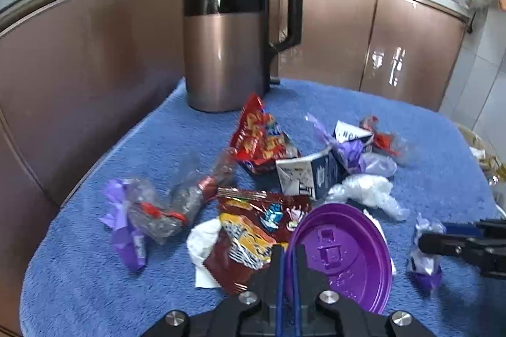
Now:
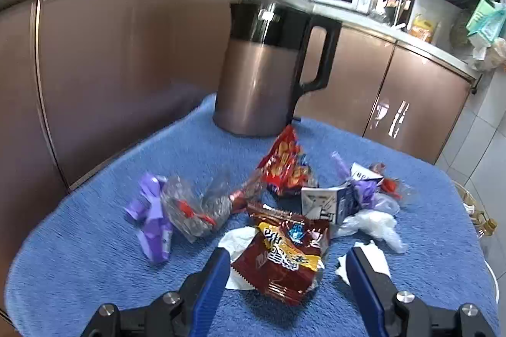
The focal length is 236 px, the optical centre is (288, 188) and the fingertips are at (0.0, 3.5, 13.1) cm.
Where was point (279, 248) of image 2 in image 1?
[239, 244]
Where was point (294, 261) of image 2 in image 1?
[260, 257]
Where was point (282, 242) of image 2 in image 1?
[247, 235]
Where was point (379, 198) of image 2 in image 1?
[371, 158]
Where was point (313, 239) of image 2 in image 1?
[291, 220]
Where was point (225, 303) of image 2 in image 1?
[203, 304]
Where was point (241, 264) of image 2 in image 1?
[212, 261]
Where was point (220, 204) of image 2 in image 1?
[188, 196]
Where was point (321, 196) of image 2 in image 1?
[296, 169]
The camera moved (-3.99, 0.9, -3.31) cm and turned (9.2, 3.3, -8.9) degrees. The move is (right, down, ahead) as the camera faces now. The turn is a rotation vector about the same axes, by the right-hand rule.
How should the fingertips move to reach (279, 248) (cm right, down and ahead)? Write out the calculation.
Same point in image 1: (239, 244)
Lens distortion: small
Without the rotation = (239, 244) rotated by (-9.2, -3.3, 8.9) degrees = (210, 277)
Disparity in x = 210 − 279 = -69 px
Pixels from centre = 210 − 288 = -78 px
Depth = (focal length × move right − pixels from centre × move ahead) ÷ disparity = (236 × (-3.99) − (-78) × (-3.31)) ÷ (-69) = (-941.64 − 258.18) ÷ (-69) = -1199.82 ÷ (-69) = 17.4 cm
Right of the camera = (x − centre x) × depth ÷ focal length = (279 − 288) × 17.4 ÷ 236 = -0.7 cm
Down from the camera = (y − centre y) × depth ÷ focal length = (248 − 188) × 17.4 ÷ 236 = 4.4 cm
Offset = (right, down, depth) − fingertips = (-0.7, 4.4, 17.4) − (0.0, 3.5, 13.1) = (-0.7, 0.9, 4.3) cm
Between the fingers? no
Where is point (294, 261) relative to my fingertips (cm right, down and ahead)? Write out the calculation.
Same point in image 1: (260, 257)
Lens distortion: small
Without the rotation = (260, 257) rotated by (-9.2, -3.3, 8.9) degrees = (230, 295)
Disparity in x = 230 − 294 = -64 px
Pixels from centre = 230 − 288 = -58 px
Depth = (focal length × move right − pixels from centre × move ahead) ÷ disparity = (236 × (-3.99) − (-58) × (-3.31)) ÷ (-64) = (-941.64 − 191.98) ÷ (-64) = -1133.62 ÷ (-64) = 17.7 cm
Right of the camera ≈ 0.5 cm
Down from the camera ≈ 5.7 cm
Offset = (right, down, depth) − fingertips = (0.5, 5.7, 17.7) − (0.0, 3.5, 13.1) = (0.5, 2.2, 4.6) cm
Between the fingers? no
